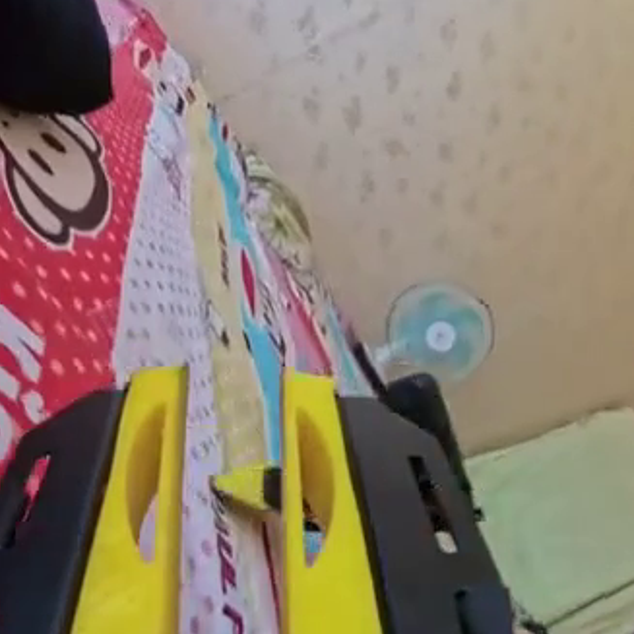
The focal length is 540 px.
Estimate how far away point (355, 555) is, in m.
0.08
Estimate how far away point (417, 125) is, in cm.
144.1
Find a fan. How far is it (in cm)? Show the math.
Pixel: (443, 330)
Edge pixels: (386, 325), (493, 339)
Size in the image = sqrt((493 - 386)**2 + (339 - 325)**2) = 108 px
True size ~ 33.7 cm
Distance from the camera = focal length * true size / size in the image = 540 * 33.7 / 108 = 168.5 cm
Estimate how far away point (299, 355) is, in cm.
86.4
